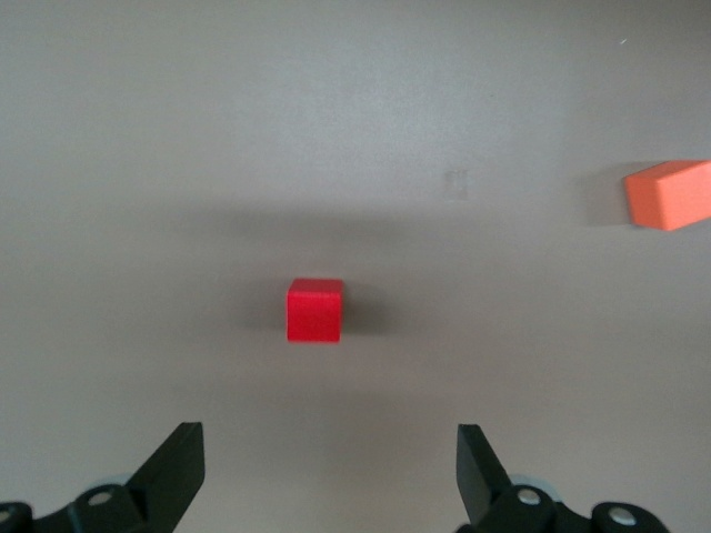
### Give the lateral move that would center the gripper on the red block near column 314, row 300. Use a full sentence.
The left/right displacement of the red block near column 314, row 300 relative to the tool tip is 3.0 centimeters to the left.

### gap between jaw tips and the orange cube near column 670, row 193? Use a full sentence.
The orange cube near column 670, row 193 is located 37.5 centimeters from the end effector's fingertips.

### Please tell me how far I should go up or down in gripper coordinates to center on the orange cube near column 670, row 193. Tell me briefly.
The gripper should go 11.1 centimeters up.

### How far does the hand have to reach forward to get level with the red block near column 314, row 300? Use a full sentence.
The forward offset of the red block near column 314, row 300 from the gripper's fingertips along the gripper's pointing direction is 22.9 centimeters.

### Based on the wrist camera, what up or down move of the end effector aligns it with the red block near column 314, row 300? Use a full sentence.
In the tool frame, the up-or-down offset from the tool line to the red block near column 314, row 300 is 1.6 centimeters up.

